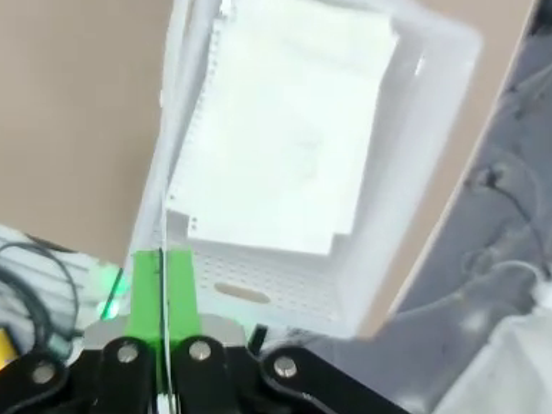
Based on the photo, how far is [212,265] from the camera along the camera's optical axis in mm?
491

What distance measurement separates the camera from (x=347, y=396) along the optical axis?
0.322ft

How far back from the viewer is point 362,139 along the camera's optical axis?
46.8 cm

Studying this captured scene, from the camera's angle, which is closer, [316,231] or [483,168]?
[316,231]

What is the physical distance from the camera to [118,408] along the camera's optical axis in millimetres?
89

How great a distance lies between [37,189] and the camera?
1.560 feet

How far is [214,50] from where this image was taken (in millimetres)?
422

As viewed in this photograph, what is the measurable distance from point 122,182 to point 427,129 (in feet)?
0.917

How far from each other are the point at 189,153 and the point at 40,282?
36.5cm

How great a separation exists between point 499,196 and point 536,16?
0.537 m

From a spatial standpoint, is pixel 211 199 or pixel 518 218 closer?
pixel 211 199

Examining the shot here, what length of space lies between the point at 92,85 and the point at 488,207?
132.7cm

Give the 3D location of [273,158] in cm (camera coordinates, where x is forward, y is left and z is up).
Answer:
(47.2, 0.2, 4.4)

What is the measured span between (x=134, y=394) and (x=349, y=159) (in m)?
0.402

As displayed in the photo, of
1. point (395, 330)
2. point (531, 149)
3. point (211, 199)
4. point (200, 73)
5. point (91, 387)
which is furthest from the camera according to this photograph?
point (395, 330)

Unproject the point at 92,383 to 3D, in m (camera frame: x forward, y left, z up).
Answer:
(0.101, 0.037, -0.038)

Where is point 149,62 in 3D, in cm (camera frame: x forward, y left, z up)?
(43.2, 10.9, 12.6)

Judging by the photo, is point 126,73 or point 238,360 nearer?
point 238,360

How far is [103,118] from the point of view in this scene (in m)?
0.451

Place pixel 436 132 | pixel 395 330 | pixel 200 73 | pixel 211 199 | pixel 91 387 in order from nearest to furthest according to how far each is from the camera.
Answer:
pixel 91 387 < pixel 436 132 < pixel 200 73 < pixel 211 199 < pixel 395 330

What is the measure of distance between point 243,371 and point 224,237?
393 millimetres

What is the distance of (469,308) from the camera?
1632mm

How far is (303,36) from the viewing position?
1.407 ft
